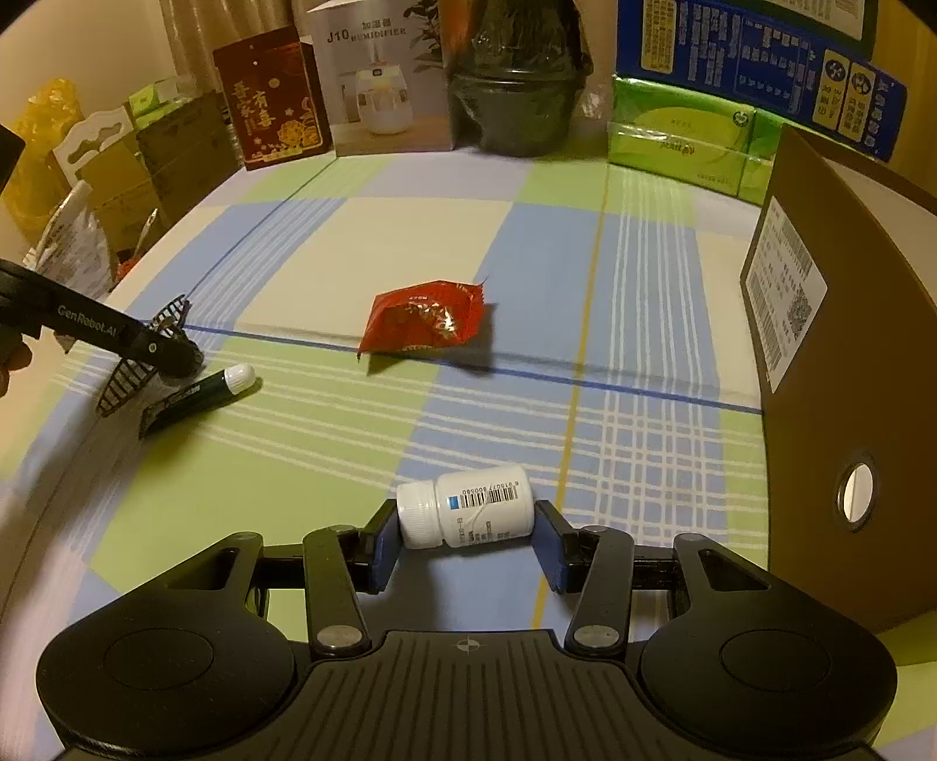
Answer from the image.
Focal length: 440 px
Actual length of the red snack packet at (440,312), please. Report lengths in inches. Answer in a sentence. At its longest, the red snack packet at (440,312) measures roughly 2.2 in.
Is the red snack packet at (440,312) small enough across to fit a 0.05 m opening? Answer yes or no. yes
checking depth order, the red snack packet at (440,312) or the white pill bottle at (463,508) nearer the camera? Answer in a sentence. The nearer to the camera, of the red snack packet at (440,312) and the white pill bottle at (463,508), is the white pill bottle.
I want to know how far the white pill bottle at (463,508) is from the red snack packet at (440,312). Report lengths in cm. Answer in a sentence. The real-world distance between the white pill bottle at (463,508) and the red snack packet at (440,312) is approximately 10.8 cm.
